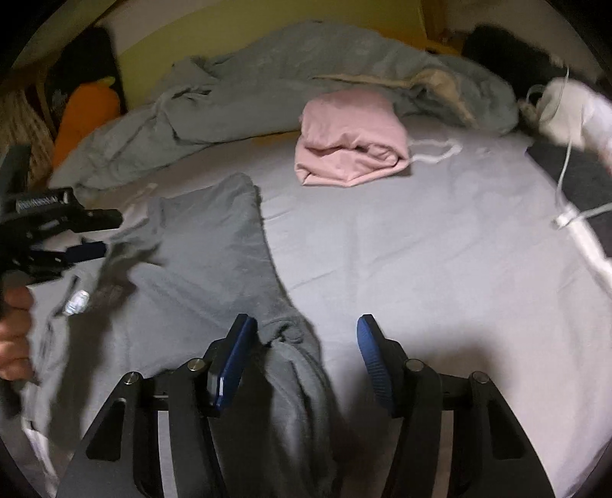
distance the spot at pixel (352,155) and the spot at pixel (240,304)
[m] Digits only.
0.180
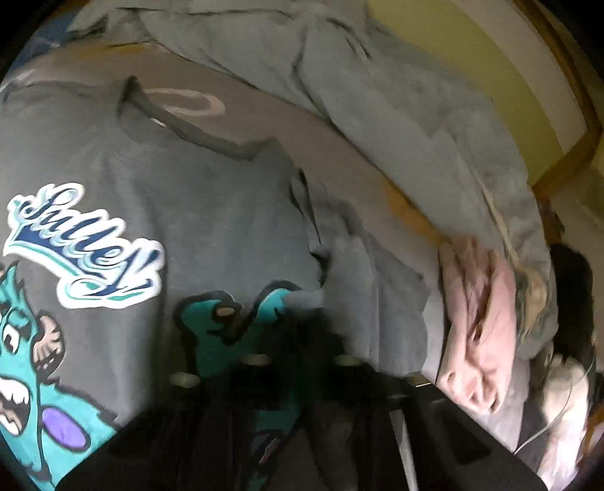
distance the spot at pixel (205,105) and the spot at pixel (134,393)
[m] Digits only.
0.261
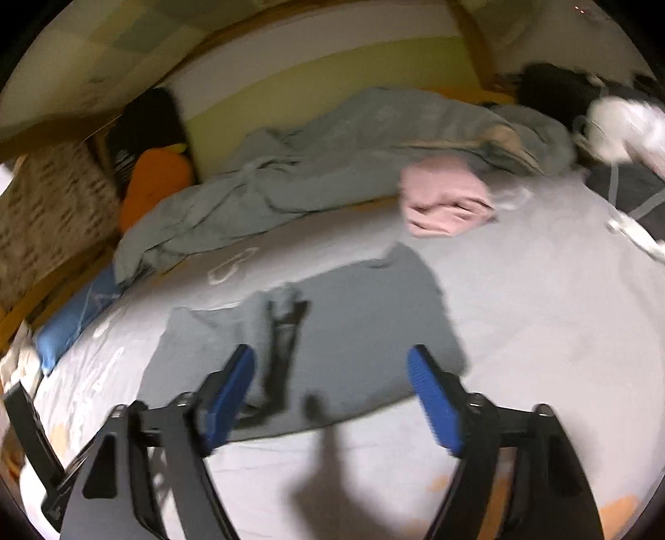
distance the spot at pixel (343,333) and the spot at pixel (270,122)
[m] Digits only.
1.072
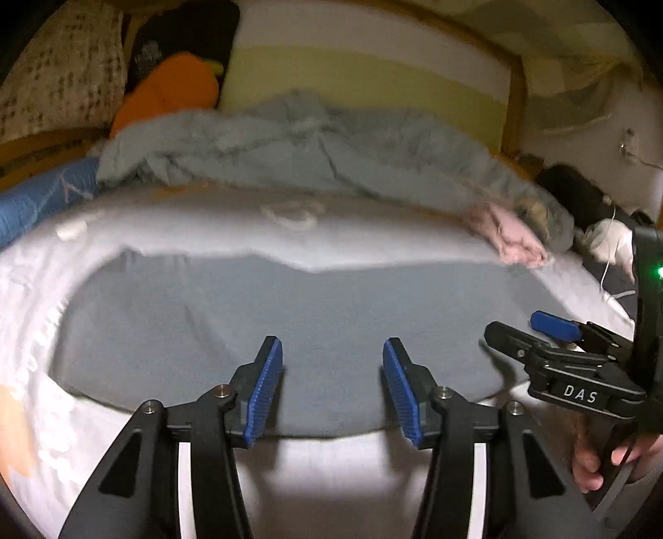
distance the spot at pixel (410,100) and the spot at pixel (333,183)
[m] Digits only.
0.772
